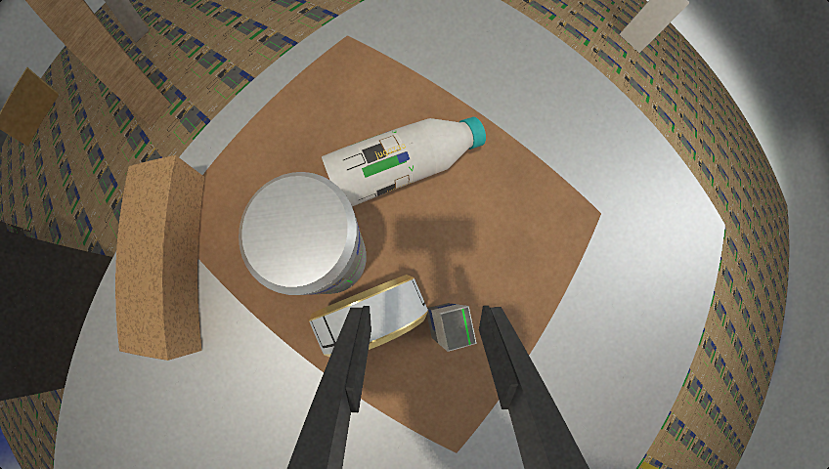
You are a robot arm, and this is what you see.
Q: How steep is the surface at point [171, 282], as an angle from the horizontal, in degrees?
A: 90
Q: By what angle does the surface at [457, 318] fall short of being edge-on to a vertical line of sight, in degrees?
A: 90
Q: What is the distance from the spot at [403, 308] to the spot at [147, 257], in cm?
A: 22.5
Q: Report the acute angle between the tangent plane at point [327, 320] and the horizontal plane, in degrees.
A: 33
